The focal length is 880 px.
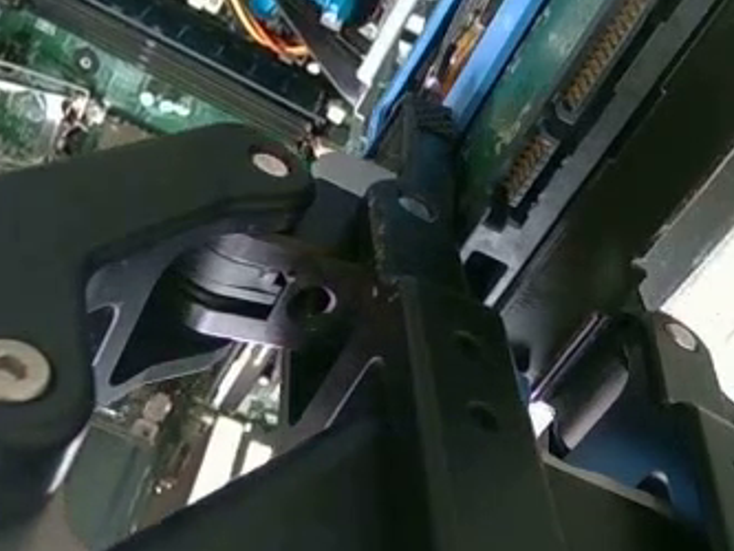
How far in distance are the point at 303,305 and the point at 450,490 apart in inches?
1.63

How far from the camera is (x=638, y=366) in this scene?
0.117 metres

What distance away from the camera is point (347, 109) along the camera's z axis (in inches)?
14.67

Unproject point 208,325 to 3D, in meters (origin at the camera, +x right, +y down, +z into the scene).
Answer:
(-0.018, 0.006, 0.105)

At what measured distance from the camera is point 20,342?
2.84 inches

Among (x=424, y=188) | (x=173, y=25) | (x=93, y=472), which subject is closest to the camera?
(x=424, y=188)

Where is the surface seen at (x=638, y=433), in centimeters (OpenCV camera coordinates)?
(3.5, 2.0, 11.1)

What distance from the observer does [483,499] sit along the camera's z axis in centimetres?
7.2

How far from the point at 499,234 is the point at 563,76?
25 millimetres

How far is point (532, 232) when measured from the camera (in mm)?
127

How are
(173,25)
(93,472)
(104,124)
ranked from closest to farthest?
(173,25)
(104,124)
(93,472)

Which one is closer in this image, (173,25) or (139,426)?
(173,25)

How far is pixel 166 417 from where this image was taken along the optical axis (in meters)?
0.482

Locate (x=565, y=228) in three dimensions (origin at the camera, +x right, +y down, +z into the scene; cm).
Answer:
(2.9, -0.7, 12.5)

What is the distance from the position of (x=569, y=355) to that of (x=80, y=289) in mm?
77

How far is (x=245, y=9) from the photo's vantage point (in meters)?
0.326

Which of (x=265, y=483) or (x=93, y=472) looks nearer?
(x=265, y=483)

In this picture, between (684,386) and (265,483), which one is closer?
(265,483)

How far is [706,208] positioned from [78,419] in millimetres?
191

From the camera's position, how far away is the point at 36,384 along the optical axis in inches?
2.73

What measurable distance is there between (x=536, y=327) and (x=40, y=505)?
81 mm

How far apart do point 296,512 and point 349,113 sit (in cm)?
31.4

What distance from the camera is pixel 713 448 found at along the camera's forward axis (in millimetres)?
93
